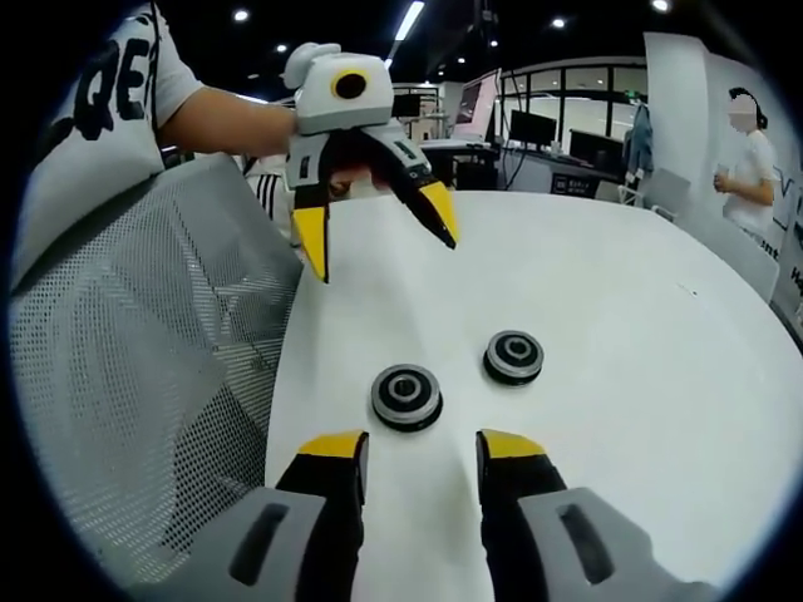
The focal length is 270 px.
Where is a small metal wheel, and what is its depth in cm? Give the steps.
Location: (405, 391)
Endpoints: (372, 398), (442, 398)
Size in the image = 442 - 372 = 70 px
Real size: about 4.2 cm
Distance = focal length * real size / size in the image = 270 * 4.2 / 70 = 16.2 cm
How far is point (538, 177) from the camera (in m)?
1.740
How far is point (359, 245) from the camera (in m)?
0.357
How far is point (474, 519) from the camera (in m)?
0.103
